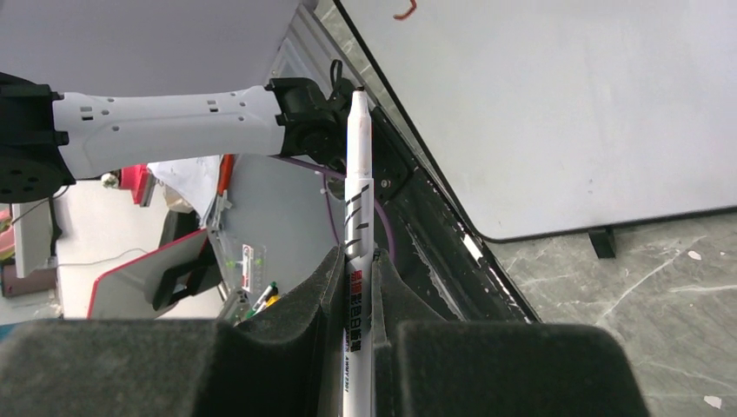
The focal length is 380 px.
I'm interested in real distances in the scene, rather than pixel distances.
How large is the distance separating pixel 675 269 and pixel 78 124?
499 mm

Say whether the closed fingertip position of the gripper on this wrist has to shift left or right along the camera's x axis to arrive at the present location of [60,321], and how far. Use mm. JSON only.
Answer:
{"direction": "left", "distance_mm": 23}

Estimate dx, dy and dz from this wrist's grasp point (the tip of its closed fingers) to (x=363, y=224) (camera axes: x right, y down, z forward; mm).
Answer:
(2, -13, -20)

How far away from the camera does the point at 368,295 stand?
0.396 ft

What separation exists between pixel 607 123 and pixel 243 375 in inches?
11.54

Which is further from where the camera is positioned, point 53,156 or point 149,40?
point 149,40

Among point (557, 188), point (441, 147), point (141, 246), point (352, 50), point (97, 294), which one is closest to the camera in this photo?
point (557, 188)

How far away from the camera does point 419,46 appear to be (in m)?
0.287

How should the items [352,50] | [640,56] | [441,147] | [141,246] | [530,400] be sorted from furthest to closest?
[141,246], [352,50], [441,147], [640,56], [530,400]

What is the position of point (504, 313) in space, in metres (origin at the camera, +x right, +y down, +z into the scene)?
(0.133, 0.110, 0.387)

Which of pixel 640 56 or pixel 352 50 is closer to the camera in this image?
pixel 640 56

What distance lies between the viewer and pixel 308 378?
63mm

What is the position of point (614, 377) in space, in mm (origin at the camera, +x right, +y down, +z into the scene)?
(20, 14, 31)

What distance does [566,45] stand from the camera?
242mm

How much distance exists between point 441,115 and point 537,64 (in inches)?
3.23

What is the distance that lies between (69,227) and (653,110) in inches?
125.62

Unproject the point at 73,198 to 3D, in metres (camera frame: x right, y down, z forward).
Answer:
(-2.126, -0.059, 2.627)

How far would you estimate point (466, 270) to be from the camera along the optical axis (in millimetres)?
418

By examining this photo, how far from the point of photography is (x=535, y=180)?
0.308 meters

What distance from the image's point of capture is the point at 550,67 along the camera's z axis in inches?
9.96

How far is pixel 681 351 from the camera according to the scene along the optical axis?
11.26 inches

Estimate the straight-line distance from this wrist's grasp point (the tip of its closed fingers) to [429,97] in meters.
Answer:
0.198

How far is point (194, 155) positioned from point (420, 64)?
243 millimetres

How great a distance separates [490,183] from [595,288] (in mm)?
130

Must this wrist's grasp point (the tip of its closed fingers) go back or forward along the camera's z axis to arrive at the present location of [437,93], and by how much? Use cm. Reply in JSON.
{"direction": "forward", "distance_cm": 15.2}

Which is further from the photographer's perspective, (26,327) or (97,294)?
(97,294)

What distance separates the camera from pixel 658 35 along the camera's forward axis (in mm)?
220
